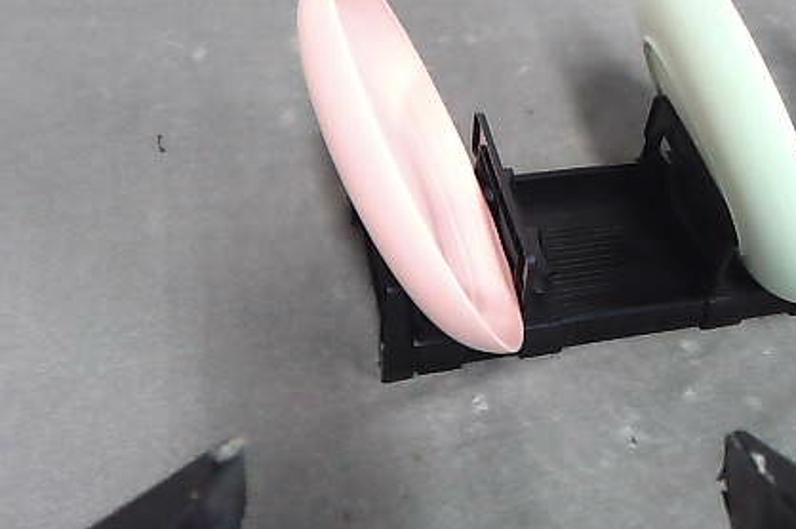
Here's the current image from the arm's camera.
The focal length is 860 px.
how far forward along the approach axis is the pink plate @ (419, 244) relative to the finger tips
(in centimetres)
18.9
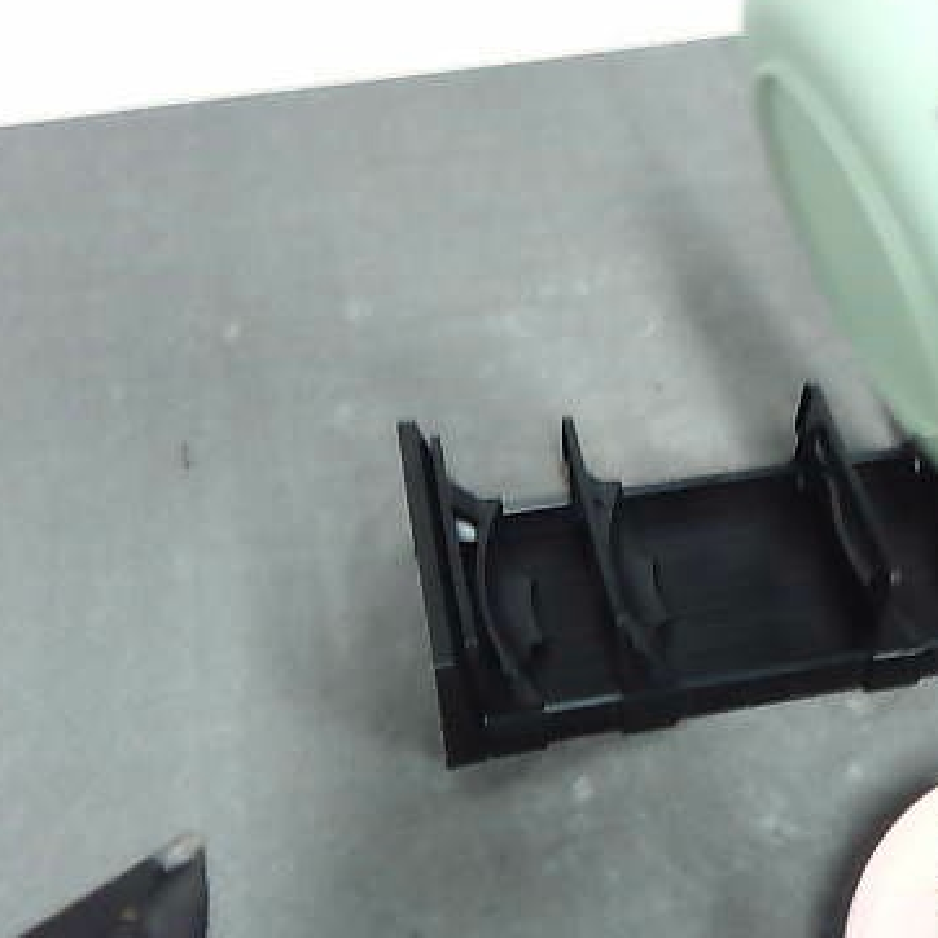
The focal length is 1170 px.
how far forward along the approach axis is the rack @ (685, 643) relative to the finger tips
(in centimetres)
35.8
